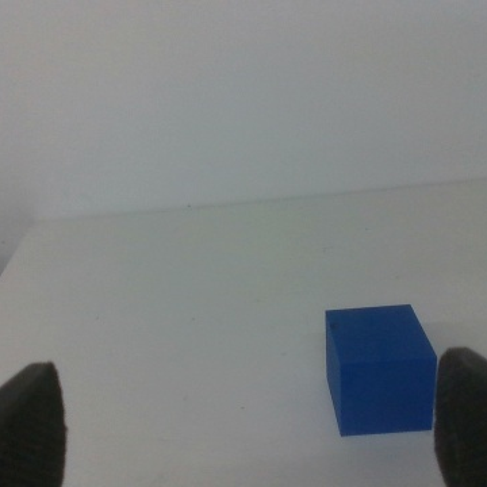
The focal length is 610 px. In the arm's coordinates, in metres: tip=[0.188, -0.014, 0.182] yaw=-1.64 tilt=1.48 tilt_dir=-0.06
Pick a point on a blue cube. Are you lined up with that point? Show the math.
Blue cube: at (380, 357)
Spot straight below the gripper: below the image
Gap right in the image ≈ 0.065 m
Gap up in the image ≈ 0.172 m
Image right, in the arm's axes = (cos(yaw), sin(yaw)) = (cos(-1.64), sin(-1.64)) = (-0.069, -0.998)
Image up, in the arm's axes = (-sin(yaw), cos(yaw)) = (0.998, -0.069)
Move = gap right · image right + gap up · image up = 0.065 · (-0.069, -0.998) + 0.172 · (0.998, -0.069) = (0.167, -0.077) m
Target = tip + move = (0.188, -0.014) + (0.167, -0.077) = (0.355, -0.091) m
Distance to move = √(0.167² + (-0.077)²) = 0.184 m
Lined up (within 0.02 m)? 0.184 ≥ 0.02, so no
